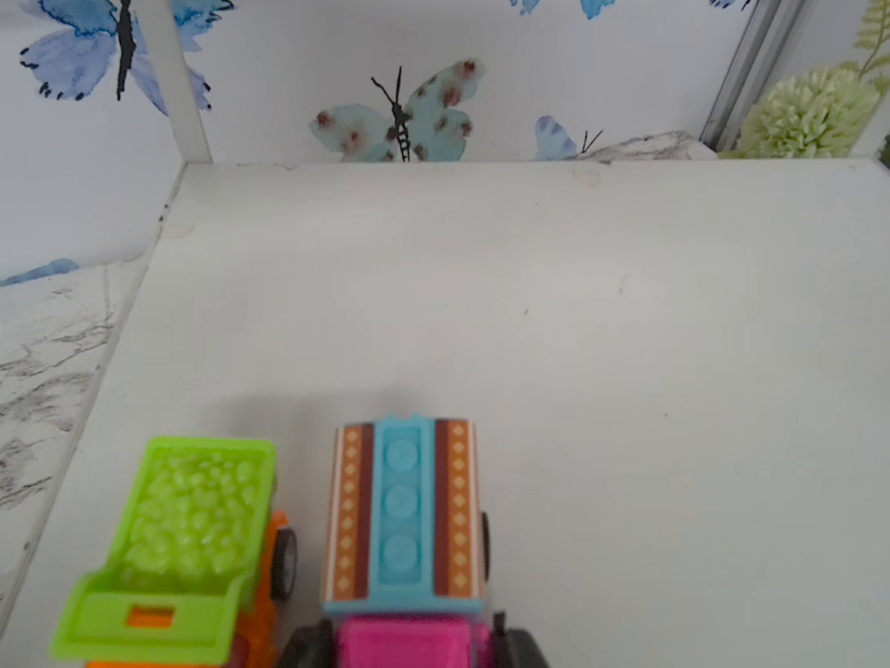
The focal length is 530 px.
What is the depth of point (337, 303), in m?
0.162
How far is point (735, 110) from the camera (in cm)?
53.2
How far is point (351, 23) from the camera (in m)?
0.371
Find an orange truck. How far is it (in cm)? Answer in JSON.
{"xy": [168, 622], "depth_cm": 8.0}
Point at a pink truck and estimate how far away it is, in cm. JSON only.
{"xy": [407, 527], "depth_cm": 8.4}
